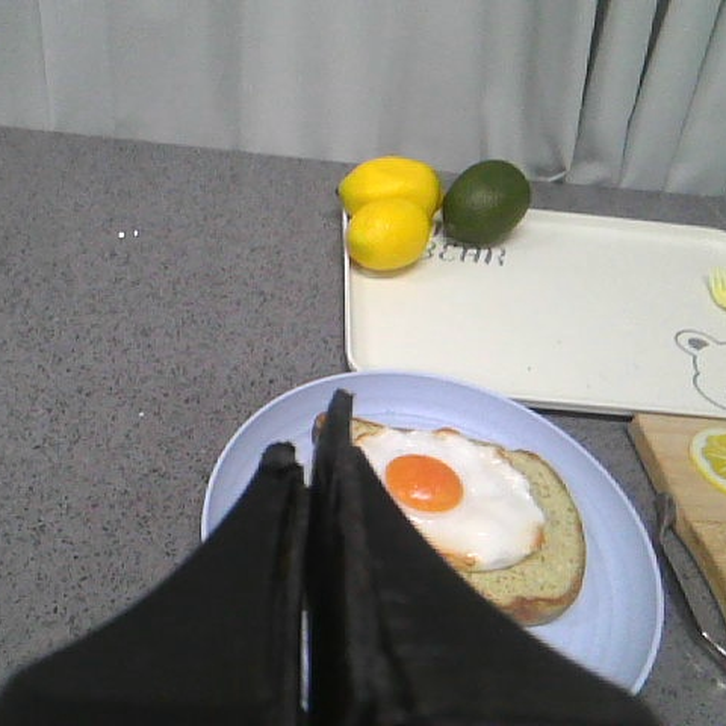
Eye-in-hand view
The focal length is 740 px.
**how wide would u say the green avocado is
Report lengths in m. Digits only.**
0.080

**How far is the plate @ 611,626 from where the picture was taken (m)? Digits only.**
0.358

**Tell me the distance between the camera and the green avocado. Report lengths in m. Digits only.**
0.614

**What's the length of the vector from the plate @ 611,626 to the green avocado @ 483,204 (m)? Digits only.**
0.355

